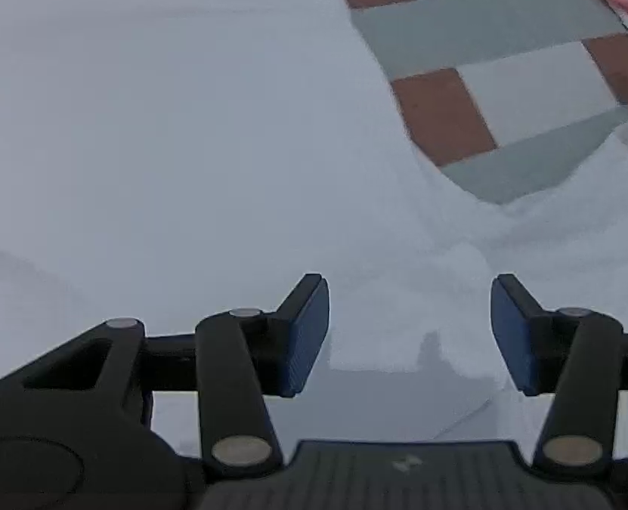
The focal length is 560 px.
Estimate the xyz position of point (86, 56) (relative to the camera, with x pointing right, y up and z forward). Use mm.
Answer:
(-145, 115, 318)

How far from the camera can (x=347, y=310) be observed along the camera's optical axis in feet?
0.991

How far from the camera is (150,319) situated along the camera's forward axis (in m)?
0.284

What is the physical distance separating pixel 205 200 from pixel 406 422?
15.9 centimetres

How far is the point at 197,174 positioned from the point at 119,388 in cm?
23.9

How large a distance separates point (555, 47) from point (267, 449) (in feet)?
1.434

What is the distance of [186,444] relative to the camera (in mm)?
263

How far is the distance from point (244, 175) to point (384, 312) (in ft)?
0.352

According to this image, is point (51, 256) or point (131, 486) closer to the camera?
point (131, 486)

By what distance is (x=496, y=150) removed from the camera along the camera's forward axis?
36.7cm

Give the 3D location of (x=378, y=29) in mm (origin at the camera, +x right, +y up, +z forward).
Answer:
(44, 158, 378)

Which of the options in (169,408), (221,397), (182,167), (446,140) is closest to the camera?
(221,397)

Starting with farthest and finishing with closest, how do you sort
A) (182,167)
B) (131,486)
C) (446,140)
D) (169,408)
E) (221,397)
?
(446,140)
(182,167)
(169,408)
(221,397)
(131,486)

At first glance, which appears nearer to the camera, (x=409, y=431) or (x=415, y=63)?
(x=409, y=431)

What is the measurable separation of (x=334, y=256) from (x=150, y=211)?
4.04 inches

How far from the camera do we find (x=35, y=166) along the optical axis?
294mm

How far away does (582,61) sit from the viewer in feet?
1.345

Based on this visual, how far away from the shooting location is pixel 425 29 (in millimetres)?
386

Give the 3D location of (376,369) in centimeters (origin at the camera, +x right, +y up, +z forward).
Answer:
(3.1, -6.1, 29.4)

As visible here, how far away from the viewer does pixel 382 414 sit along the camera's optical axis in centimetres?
28.7

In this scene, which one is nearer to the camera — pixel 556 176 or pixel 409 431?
pixel 409 431

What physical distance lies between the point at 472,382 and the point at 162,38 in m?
0.275

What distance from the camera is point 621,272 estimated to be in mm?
339
